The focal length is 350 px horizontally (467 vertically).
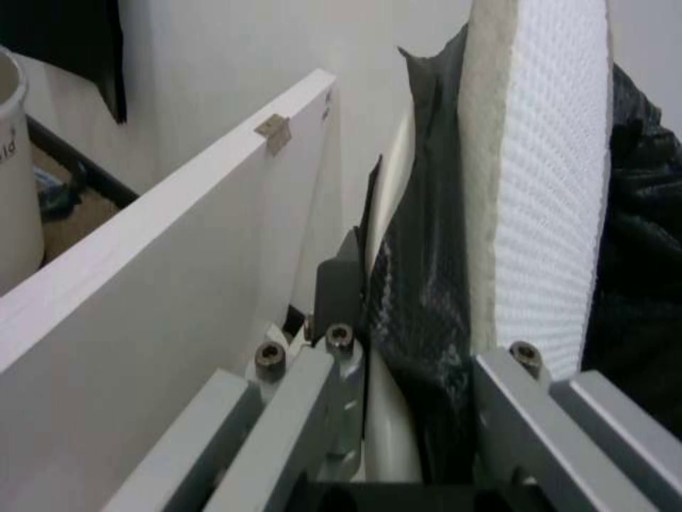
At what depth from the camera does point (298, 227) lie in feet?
1.792

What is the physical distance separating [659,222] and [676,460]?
0.158 metres

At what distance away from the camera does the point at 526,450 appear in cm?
7.0

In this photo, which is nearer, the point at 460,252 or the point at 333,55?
the point at 460,252

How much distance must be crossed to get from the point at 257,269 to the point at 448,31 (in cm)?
31.5

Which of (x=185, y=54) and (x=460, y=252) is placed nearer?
(x=460, y=252)

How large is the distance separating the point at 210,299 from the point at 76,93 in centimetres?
63.6

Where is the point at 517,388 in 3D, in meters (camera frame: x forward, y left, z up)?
(0.077, -0.040, -0.023)

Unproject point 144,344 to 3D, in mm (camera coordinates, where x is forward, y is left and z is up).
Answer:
(243, 138, -48)

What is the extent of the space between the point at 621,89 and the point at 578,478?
15.8cm

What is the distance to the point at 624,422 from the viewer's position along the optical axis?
6.9 cm

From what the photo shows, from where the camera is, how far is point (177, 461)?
64 mm

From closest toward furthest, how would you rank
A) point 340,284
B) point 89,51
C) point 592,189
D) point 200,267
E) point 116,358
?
point 340,284 < point 592,189 < point 116,358 < point 200,267 < point 89,51

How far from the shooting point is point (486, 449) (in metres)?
0.086

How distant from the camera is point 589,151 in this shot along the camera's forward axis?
138mm

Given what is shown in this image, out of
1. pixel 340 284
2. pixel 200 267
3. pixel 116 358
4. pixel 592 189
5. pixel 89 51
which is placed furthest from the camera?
pixel 89 51

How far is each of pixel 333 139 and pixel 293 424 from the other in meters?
0.475

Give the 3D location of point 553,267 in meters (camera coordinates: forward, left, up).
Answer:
(0.130, -0.081, -0.004)

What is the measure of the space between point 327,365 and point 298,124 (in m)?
0.330

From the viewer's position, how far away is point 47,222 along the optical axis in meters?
0.720

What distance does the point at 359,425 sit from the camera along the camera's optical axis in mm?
100

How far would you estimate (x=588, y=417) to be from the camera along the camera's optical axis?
74 millimetres

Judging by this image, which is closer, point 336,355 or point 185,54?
point 336,355
